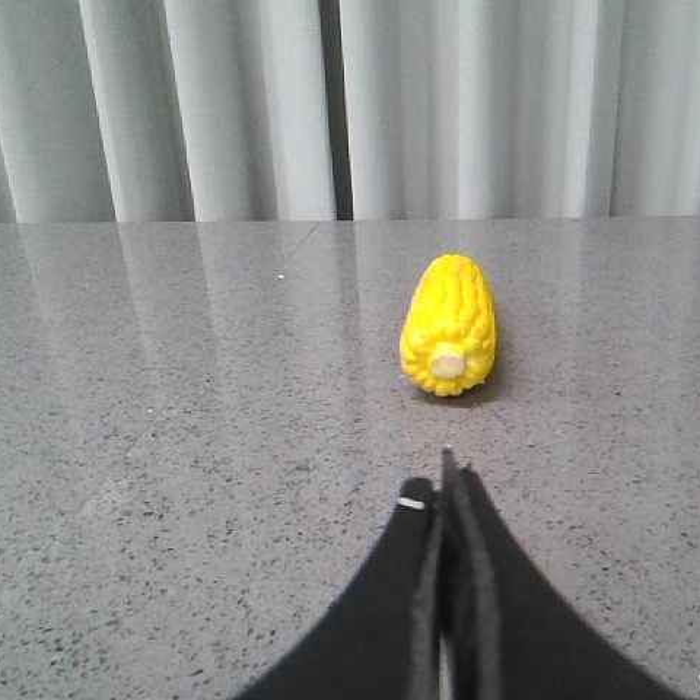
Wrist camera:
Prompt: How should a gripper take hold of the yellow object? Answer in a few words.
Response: Gently, across its sides

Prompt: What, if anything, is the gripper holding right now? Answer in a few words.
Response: Nothing, it's empty

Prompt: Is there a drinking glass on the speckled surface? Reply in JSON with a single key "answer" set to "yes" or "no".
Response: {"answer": "no"}

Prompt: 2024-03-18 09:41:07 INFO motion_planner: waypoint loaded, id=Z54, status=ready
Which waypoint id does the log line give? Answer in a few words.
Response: Z54

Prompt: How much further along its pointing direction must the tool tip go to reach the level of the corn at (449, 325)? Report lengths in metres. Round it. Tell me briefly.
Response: Looks like 0.24 m.

